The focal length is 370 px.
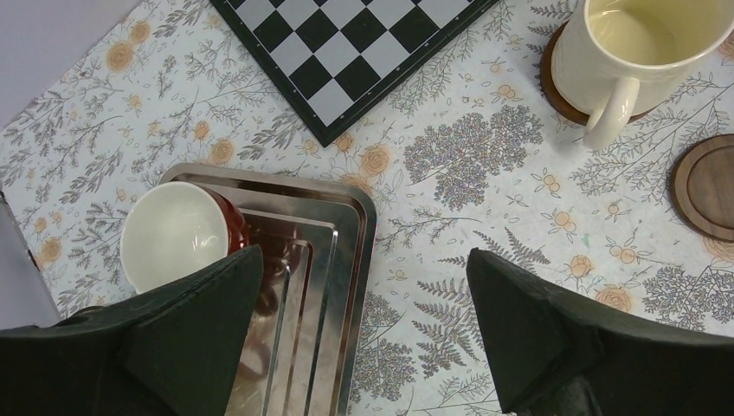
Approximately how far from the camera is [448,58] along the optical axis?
37.1 centimetres

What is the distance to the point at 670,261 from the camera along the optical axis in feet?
1.025

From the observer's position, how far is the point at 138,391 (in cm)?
7.2

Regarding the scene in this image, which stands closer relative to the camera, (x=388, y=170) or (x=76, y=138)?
(x=388, y=170)

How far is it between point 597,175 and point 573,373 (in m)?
0.311

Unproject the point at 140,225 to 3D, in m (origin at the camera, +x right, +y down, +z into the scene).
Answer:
(-0.216, 0.013, 0.349)

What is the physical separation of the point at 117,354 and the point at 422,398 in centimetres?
33.1

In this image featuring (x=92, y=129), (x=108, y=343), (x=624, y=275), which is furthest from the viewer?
(x=92, y=129)

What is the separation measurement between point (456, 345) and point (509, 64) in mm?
272

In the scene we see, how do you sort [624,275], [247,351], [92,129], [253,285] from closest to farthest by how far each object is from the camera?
1. [253,285]
2. [624,275]
3. [247,351]
4. [92,129]

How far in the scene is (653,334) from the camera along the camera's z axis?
63mm

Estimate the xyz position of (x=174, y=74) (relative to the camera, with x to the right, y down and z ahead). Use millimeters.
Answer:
(-235, -165, 446)

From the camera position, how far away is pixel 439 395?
1.125ft

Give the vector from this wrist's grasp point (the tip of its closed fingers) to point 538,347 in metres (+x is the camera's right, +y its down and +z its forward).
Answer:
(0.043, 0.014, -0.060)

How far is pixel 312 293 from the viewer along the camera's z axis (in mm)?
379

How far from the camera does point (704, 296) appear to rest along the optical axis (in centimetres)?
30.5

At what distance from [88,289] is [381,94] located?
41.3 centimetres

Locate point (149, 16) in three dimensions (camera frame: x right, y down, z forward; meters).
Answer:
(-0.277, -0.246, 0.464)

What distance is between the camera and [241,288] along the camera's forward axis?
12.9cm

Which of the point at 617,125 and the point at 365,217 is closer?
the point at 617,125

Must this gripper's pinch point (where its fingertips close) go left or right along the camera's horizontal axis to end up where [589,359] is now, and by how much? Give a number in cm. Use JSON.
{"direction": "right", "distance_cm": 4.4}

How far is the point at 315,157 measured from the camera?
0.393 metres

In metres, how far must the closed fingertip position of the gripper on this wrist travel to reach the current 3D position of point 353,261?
0.224

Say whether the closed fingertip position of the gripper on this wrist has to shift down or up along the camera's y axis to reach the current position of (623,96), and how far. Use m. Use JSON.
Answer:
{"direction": "up", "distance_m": 0.098}

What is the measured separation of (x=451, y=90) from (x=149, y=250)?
1.096 feet

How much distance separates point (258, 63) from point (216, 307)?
35.2cm

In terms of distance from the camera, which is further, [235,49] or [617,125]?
[235,49]
